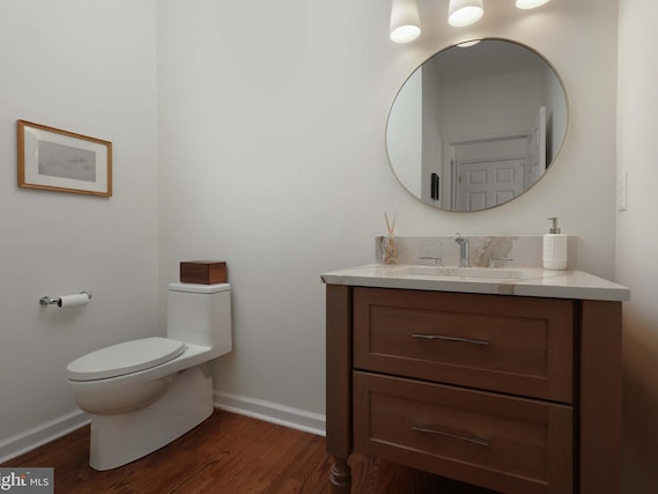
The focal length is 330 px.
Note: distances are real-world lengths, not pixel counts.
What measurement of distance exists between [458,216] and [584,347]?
2.45ft

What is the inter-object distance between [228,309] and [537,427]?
1.52m

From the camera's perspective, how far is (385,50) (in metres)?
1.51

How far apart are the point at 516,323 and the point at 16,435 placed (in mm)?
2160

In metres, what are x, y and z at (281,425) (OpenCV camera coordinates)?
(-0.25, 0.94, 1.76)

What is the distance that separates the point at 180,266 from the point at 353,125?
1208 mm

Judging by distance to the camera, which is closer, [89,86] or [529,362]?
[529,362]

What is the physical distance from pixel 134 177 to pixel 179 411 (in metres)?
1.39

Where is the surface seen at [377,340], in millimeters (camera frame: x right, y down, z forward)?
(150, 285, 1004)

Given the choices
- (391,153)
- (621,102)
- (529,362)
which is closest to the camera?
(529,362)

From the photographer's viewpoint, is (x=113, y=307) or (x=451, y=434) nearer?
(x=451, y=434)

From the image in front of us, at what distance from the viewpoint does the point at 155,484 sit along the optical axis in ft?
4.39

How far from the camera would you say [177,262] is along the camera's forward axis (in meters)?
2.18

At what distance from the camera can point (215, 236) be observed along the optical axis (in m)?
2.00

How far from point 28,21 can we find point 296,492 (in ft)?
7.95

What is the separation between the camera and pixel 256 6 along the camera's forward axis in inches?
71.9

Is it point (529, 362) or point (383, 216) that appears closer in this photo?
point (529, 362)

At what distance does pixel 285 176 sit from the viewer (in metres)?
1.77

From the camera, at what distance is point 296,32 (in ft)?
5.64

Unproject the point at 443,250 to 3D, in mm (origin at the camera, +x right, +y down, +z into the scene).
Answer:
(492, 15, 1396)

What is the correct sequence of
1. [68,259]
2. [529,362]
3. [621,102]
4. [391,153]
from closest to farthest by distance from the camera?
[529,362]
[621,102]
[391,153]
[68,259]

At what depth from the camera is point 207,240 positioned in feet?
6.67

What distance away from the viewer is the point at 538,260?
125cm
